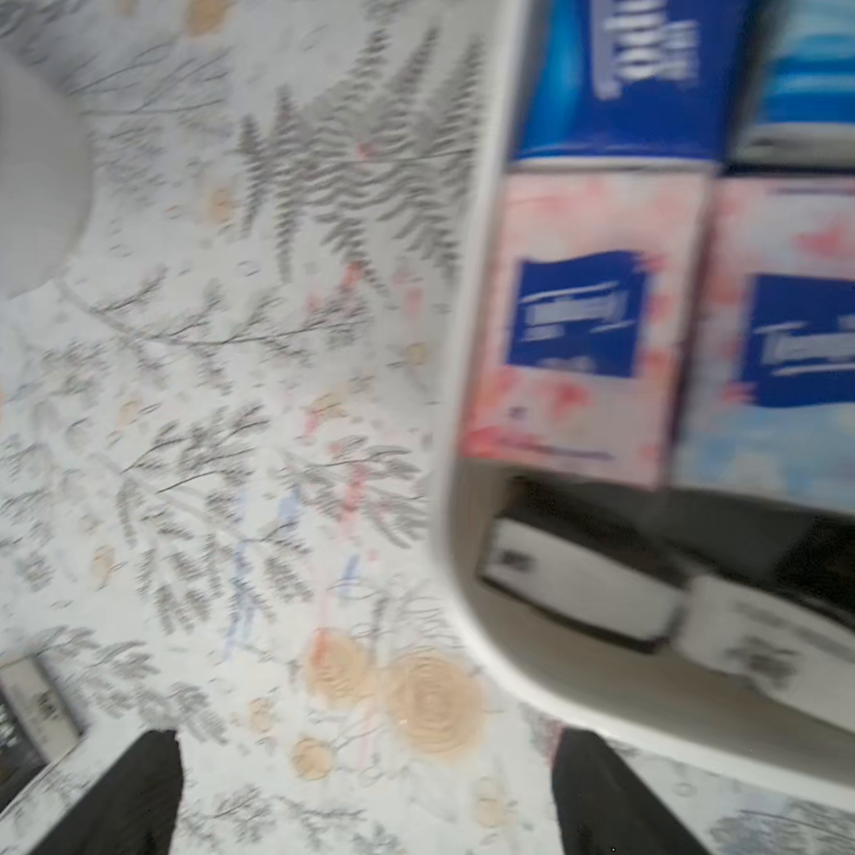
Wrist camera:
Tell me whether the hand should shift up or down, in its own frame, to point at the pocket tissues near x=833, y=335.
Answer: up
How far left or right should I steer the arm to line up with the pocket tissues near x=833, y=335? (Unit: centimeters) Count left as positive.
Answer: -10.5
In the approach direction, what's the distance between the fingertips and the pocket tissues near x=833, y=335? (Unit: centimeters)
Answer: 5.9
